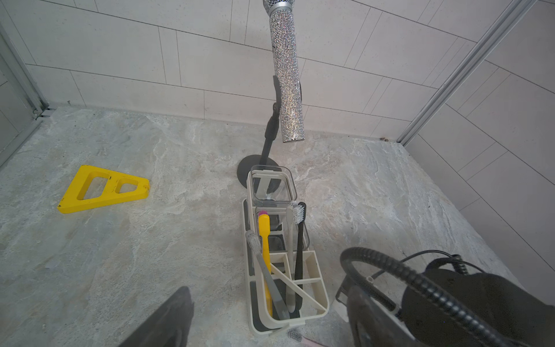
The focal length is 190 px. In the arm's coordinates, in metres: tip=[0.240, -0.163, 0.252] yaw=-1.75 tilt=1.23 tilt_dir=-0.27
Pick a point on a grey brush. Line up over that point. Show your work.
Grey brush: at (253, 240)
Spot straight below the gripper: (226, 346)
Offset right in the picture ≈ 0.011 m
Offset up in the picture ≈ 0.091 m
Picture right, in the arm's axes = (cos(yaw), sin(yaw)) = (cos(-1.75), sin(-1.75)) = (-0.178, -0.984)
Picture up, in the arm's axes = (-sin(yaw), cos(yaw)) = (0.984, -0.178)
Move = offset right × picture right + offset up × picture up = 0.011 × (-0.178, -0.984) + 0.091 × (0.984, -0.178) = (0.088, -0.027) m
Target = tip + move = (0.240, -0.163) + (0.088, -0.027) = (0.328, -0.190) m
Length of the move = √(0.088² + (-0.027)²) = 0.092 m
Already lined up (within 0.02 m)? 0.092 ≥ 0.02, so no
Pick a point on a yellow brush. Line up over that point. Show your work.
Yellow brush: at (263, 217)
Spot straight below the gripper: (226, 346)
Offset right in the picture ≈ 0.020 m
Offset up in the picture ≈ 0.118 m
Picture right, in the arm's axes = (cos(yaw), sin(yaw)) = (cos(-1.75), sin(-1.75)) = (-0.178, -0.984)
Picture up, in the arm's axes = (-sin(yaw), cos(yaw)) = (0.984, -0.178)
Move = offset right × picture right + offset up × picture up = 0.020 × (-0.178, -0.984) + 0.118 × (0.984, -0.178) = (0.113, -0.041) m
Target = tip + move = (0.240, -0.163) + (0.113, -0.041) = (0.353, -0.204) m
Length of the move = √(0.113² + (-0.041)²) = 0.120 m
Already lined up (within 0.02 m)? 0.120 ≥ 0.02, so no
